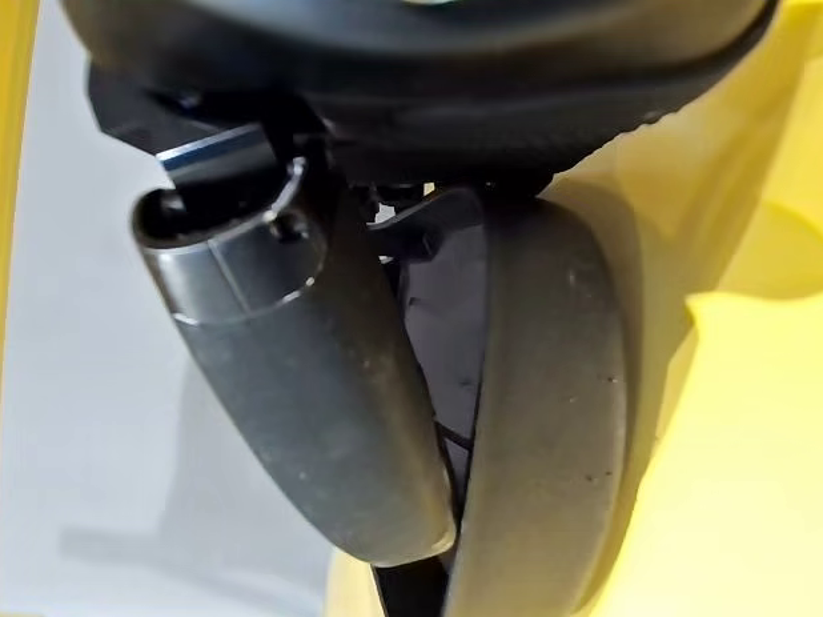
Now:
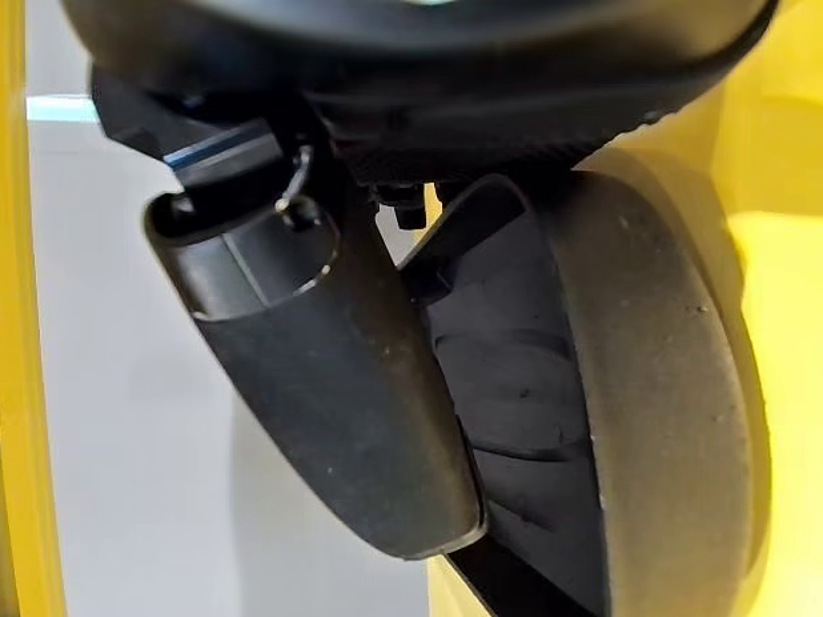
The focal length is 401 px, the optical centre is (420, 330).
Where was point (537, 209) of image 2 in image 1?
moved
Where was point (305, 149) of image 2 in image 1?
on the gripper
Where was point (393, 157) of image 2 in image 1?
on the gripper
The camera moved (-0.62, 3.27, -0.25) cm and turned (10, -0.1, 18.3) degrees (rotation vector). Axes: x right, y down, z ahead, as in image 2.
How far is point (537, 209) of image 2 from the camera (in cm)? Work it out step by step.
Same point in image 1: it moved, so can't triangulate
Depth by eye ≈ 8.9 cm
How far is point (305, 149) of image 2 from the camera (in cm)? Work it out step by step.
Same point in image 1: it moves with the camera, so can't triangulate
Depth by eye ≈ 5.5 cm
